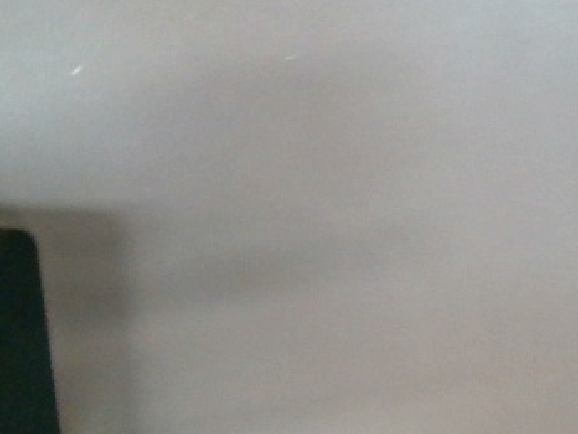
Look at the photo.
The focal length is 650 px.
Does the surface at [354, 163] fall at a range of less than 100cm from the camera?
yes
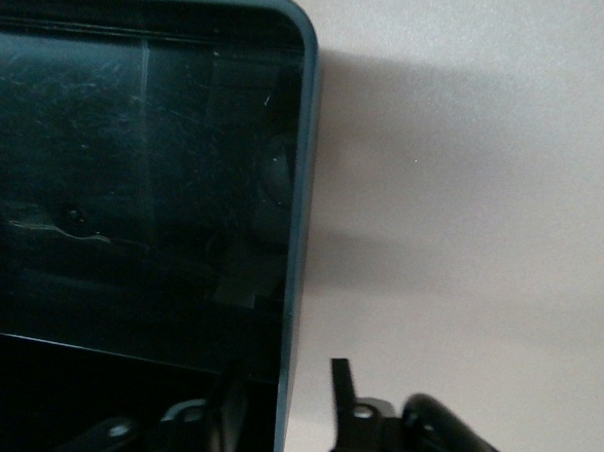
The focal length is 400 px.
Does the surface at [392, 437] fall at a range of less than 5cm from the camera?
no
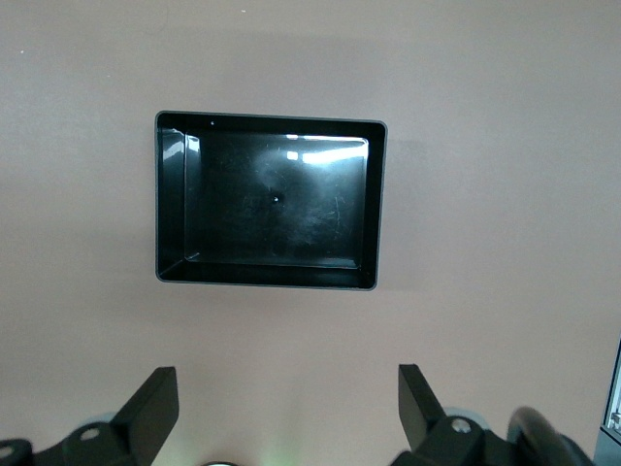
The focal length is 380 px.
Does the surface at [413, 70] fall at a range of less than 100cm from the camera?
yes
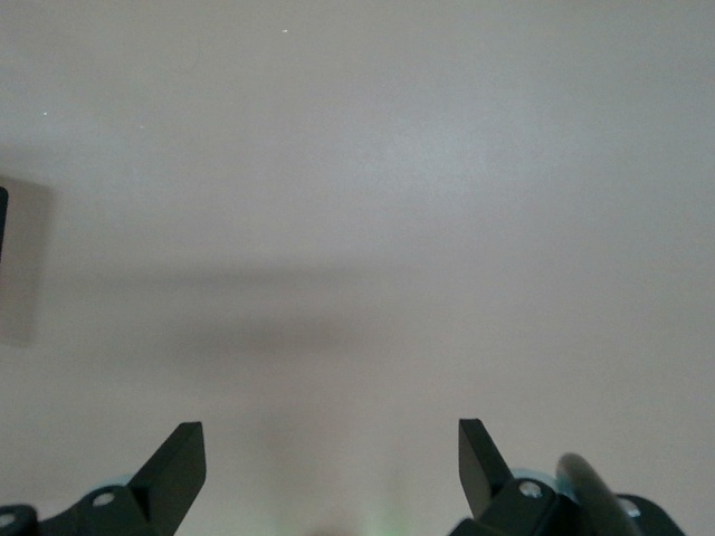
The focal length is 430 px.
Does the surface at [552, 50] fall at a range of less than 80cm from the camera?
yes
